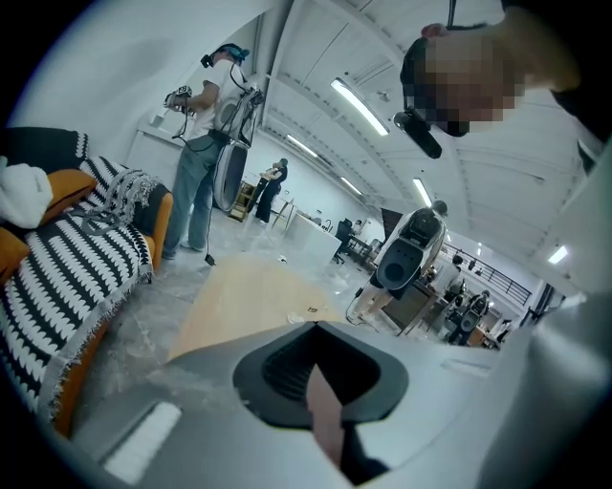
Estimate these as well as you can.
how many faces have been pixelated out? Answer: Just one face is pixelated.
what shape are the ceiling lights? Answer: They're long, straight, narrow strips.
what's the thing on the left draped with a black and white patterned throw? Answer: a sofa
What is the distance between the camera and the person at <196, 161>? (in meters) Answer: The depth is 0.62 meters.
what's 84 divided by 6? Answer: 84 divided by 6 is 14.
